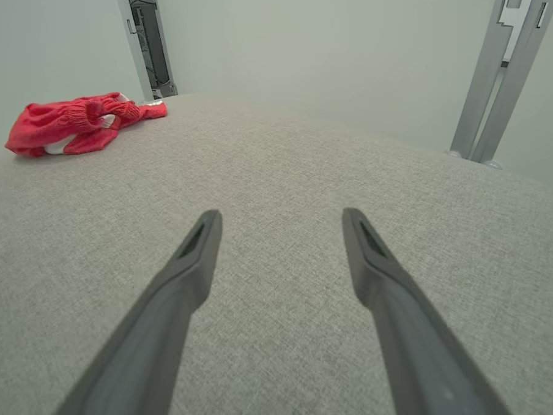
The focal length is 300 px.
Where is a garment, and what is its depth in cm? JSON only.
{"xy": [57, 128], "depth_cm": 32.5}
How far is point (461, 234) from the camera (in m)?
0.209
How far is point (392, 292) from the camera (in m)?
0.075
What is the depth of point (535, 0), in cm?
42.8
